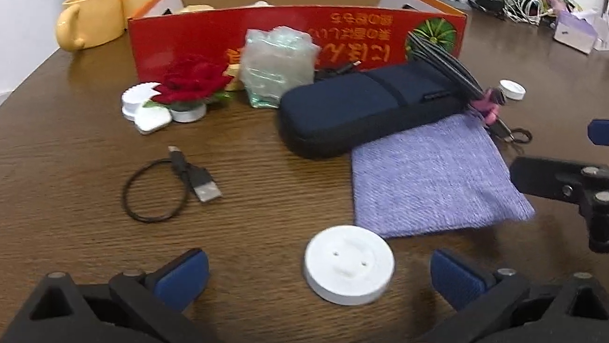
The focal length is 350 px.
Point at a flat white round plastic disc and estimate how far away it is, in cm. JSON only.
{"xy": [348, 264], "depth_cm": 15.1}
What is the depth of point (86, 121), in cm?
25.3
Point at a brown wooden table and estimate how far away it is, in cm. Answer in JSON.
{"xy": [64, 152], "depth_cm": 21.8}
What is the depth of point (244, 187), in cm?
20.1
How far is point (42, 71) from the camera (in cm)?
35.5
